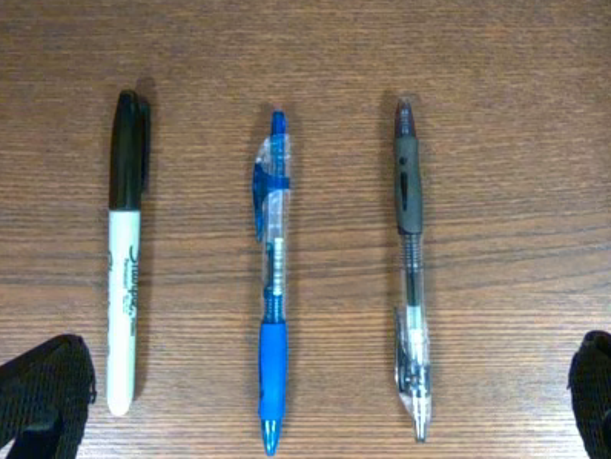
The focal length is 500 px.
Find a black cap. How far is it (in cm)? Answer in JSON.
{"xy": [131, 122], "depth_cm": 20.7}
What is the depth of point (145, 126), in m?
0.211
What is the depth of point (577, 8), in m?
0.218
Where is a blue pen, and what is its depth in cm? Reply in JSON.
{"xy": [270, 169], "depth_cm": 20.9}
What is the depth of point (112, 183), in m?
0.206
